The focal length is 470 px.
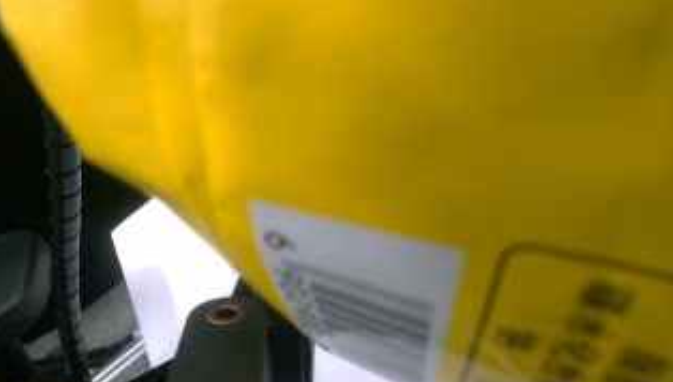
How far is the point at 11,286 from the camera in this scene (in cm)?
25.9

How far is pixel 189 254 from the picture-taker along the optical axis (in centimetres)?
33.9

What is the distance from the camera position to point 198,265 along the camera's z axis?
0.33 metres

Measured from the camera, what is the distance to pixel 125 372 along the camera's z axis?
119.6 centimetres

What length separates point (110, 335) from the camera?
128.5 centimetres

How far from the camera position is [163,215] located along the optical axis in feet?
1.26

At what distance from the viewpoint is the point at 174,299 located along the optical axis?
31.5cm
